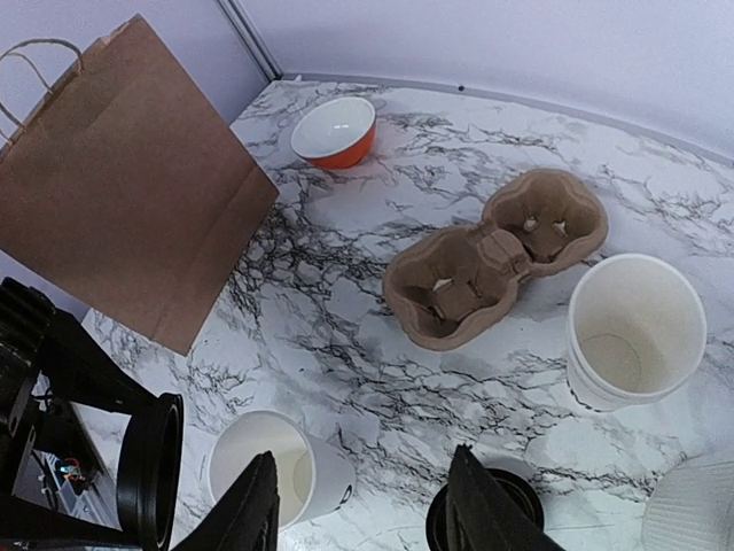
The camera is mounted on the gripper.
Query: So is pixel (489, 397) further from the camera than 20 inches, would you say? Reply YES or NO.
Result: NO.
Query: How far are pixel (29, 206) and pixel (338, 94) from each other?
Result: 19.7 inches.
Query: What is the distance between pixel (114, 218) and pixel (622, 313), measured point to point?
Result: 18.0 inches.
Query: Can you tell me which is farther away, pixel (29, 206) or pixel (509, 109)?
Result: Pixel (509, 109).
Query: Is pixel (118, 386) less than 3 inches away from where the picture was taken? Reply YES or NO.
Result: NO.
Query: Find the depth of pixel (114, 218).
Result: 13.5 inches.
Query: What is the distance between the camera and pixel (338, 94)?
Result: 24.4 inches.
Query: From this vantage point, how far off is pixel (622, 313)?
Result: 9.7 inches.
